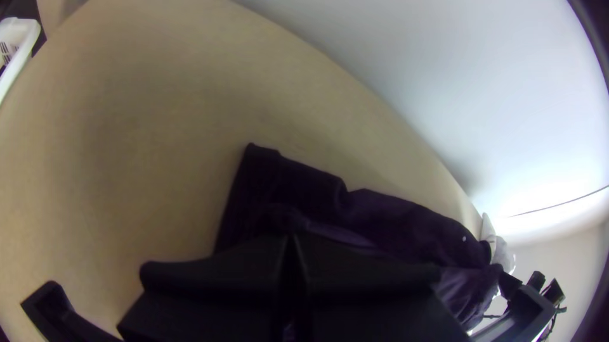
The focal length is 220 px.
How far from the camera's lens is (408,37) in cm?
27.7

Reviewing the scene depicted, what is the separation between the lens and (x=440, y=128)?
0.441 metres

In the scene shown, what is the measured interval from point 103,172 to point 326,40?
1.286ft

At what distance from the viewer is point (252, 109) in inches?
7.39

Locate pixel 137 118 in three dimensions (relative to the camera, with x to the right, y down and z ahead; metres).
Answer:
(-0.118, -0.044, 0.137)

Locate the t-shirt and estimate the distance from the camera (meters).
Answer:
(406, 222), 0.248 meters

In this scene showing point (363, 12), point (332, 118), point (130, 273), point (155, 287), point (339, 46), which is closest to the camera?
point (155, 287)

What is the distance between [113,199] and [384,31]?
1.388 ft

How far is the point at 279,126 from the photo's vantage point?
0.198 metres

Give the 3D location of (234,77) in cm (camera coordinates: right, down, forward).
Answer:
(-5.1, -9.1, 18.6)

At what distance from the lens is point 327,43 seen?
1.145 feet

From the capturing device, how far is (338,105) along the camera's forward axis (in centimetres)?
24.4

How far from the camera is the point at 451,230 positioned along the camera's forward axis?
0.965ft

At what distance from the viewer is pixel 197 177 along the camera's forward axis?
15.3 centimetres

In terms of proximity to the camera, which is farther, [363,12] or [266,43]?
[363,12]

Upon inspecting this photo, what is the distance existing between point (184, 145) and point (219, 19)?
0.513 ft

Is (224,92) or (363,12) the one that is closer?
(224,92)

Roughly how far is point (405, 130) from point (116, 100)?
0.376 metres
